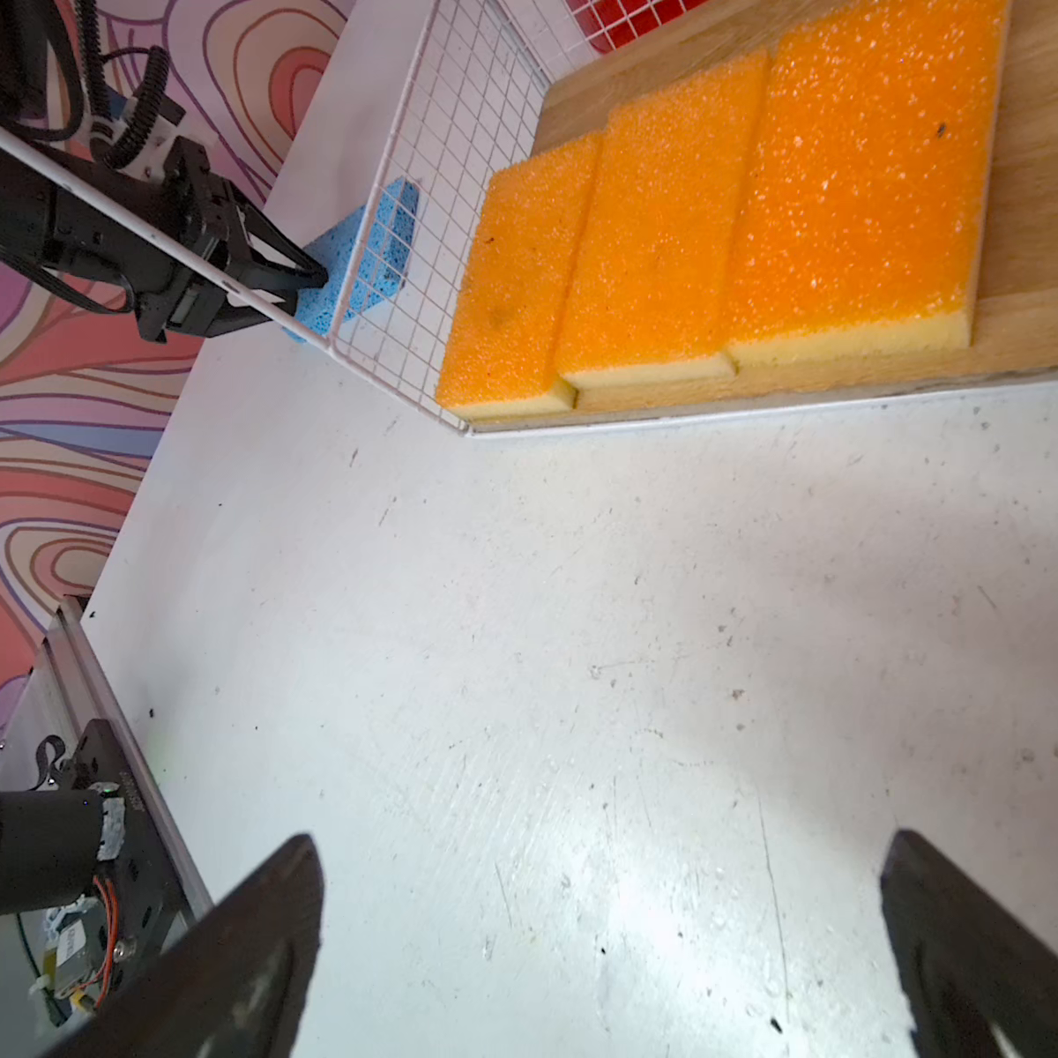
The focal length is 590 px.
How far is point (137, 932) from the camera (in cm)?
33.1
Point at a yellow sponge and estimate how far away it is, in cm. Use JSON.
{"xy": [647, 314], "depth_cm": 21.1}
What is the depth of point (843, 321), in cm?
17.0
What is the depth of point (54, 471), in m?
0.56
